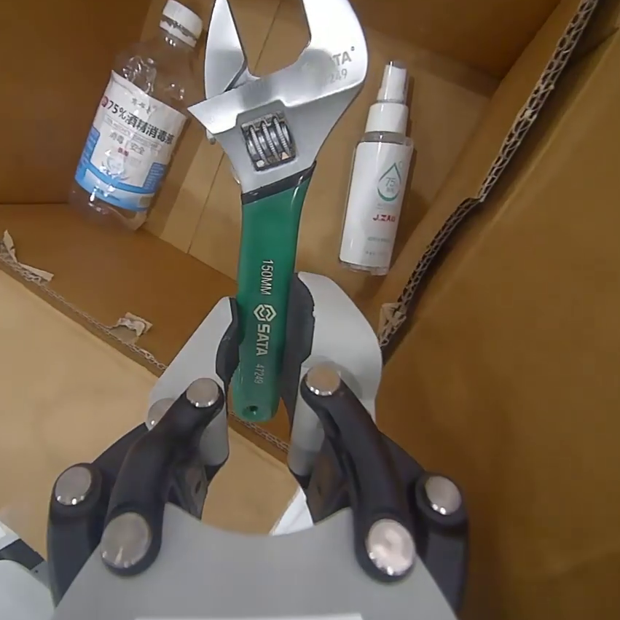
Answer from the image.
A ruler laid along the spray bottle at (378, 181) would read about 140mm.
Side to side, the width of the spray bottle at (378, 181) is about 38mm.
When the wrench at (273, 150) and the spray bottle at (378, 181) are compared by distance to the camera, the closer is the wrench.
